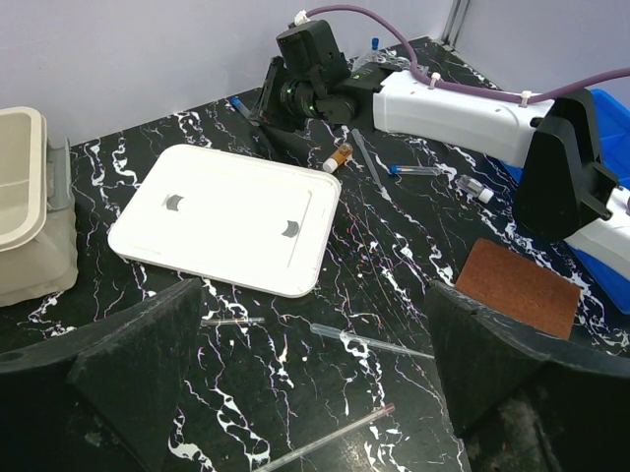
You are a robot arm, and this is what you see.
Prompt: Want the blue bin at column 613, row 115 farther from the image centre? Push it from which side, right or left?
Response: left

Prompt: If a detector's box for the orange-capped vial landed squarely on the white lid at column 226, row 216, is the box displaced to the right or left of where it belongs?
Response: left

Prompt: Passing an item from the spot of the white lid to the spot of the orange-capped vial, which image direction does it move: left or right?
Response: right

